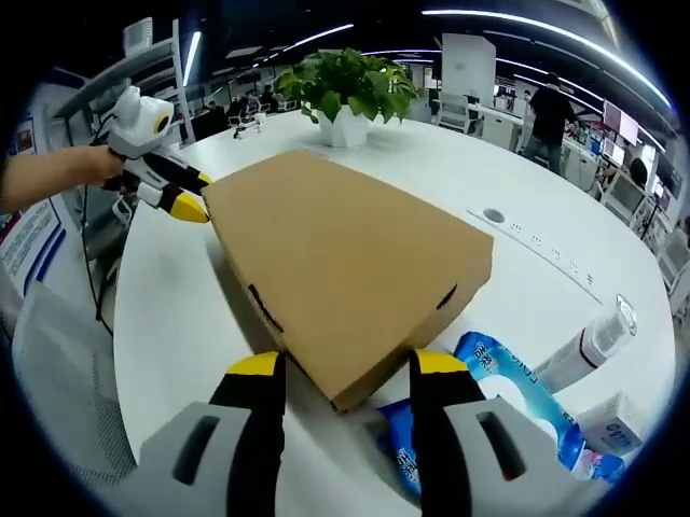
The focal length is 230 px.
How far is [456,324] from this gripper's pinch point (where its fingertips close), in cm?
11.6

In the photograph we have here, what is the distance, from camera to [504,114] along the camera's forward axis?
1999 mm

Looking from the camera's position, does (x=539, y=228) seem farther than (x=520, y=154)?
No

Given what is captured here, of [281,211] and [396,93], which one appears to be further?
[396,93]

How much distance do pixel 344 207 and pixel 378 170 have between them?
12.62 inches

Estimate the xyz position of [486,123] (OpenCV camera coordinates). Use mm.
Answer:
(1755, -1635, 2076)

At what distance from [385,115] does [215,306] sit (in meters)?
0.59

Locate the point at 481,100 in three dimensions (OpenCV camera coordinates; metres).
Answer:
(3.006, -3.415, 3.497)

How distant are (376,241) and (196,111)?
23.268 feet

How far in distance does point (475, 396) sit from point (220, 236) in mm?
199

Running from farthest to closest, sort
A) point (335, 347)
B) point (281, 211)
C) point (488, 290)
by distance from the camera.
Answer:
point (488, 290)
point (281, 211)
point (335, 347)

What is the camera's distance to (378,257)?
131 millimetres

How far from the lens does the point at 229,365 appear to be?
0.567 ft

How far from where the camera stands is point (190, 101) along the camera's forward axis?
4.05m

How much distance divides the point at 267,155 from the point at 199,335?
56.2 centimetres

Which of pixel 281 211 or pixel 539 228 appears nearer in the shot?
pixel 281 211

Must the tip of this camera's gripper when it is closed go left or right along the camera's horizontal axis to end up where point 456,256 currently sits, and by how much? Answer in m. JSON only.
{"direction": "right", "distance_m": 0.056}

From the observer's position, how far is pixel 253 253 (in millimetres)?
143

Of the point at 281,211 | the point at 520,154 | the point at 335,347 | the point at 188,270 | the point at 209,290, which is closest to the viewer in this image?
the point at 335,347

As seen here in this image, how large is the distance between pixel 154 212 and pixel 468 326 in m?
0.69

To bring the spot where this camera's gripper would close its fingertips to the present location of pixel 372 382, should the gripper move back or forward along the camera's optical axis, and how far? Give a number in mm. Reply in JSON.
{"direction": "back", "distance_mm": 31}

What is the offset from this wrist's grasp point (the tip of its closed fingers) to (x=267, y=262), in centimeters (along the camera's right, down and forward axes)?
(-6.0, -5.0, 0.8)

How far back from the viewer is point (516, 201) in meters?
0.36

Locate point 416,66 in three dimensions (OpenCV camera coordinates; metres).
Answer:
(1.802, -4.794, 4.081)

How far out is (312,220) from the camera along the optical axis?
0.17 metres

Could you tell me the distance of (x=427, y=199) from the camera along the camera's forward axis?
1.182ft

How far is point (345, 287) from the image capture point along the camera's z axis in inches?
4.61
